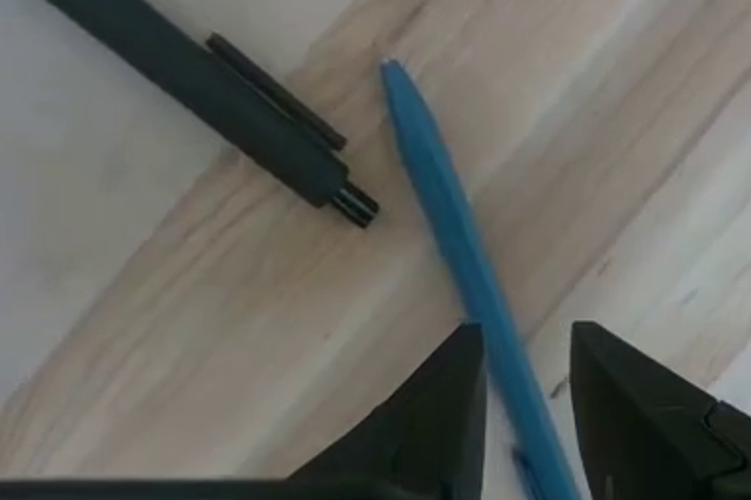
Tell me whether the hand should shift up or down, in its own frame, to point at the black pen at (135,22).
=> Up.
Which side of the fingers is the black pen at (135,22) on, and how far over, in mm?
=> 64 mm to the left.
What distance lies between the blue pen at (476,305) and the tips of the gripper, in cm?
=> 2.8 cm.
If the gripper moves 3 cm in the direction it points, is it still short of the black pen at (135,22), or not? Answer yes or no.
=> No.
